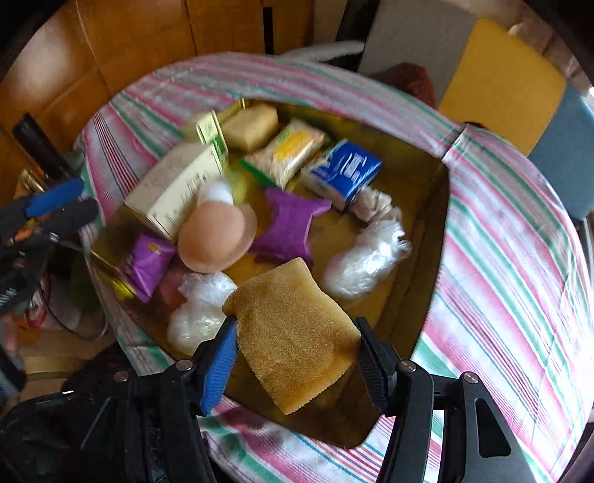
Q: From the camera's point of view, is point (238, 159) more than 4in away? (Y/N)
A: Y
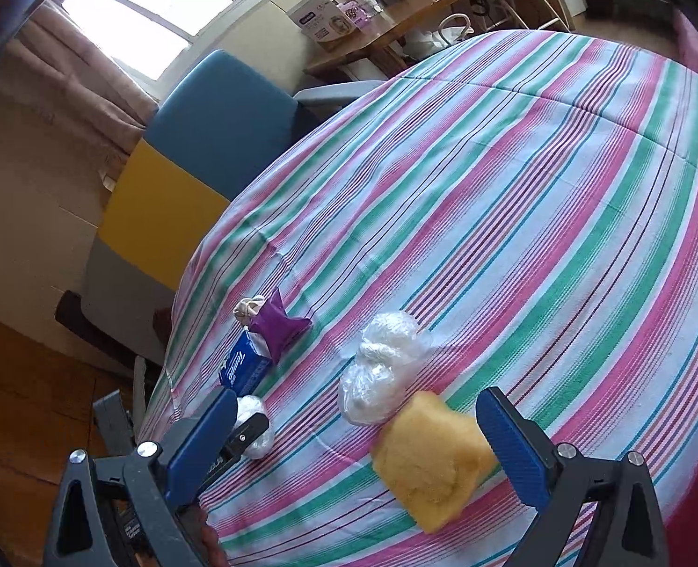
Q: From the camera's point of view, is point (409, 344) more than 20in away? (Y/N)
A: N
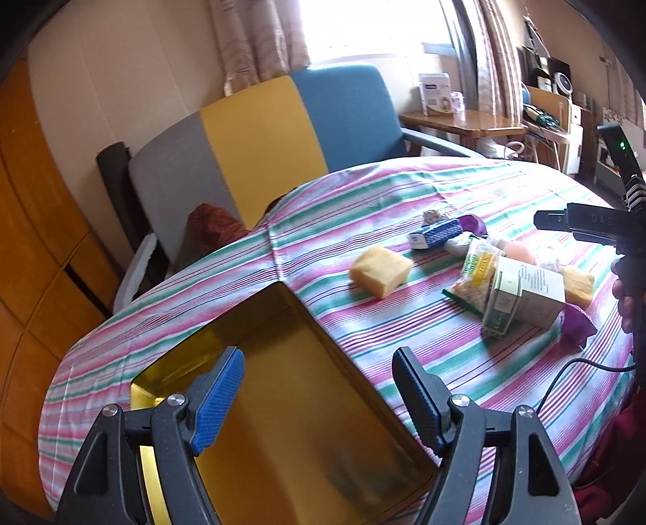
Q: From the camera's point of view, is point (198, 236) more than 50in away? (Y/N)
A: N
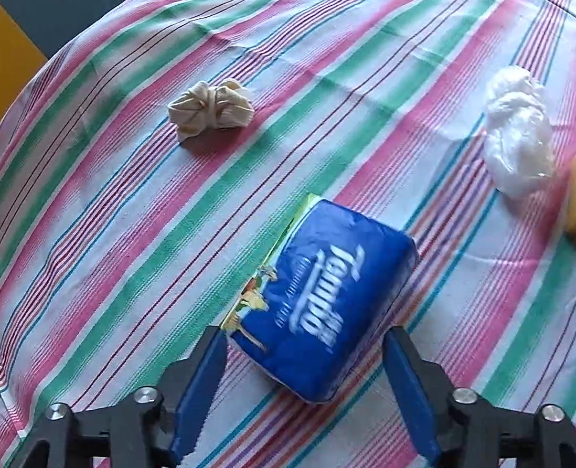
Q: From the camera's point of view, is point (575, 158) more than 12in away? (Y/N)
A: N
